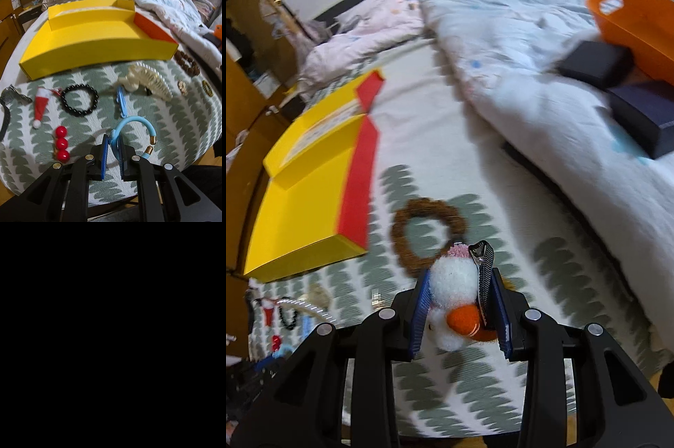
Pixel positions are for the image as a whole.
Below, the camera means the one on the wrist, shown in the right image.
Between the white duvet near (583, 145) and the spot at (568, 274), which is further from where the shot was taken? spot at (568, 274)
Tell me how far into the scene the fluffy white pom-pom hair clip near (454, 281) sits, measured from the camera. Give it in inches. 4.0
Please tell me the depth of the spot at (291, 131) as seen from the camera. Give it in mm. 471
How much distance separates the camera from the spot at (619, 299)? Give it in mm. 159
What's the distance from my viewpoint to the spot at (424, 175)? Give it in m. 0.289
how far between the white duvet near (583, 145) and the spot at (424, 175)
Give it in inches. 8.2
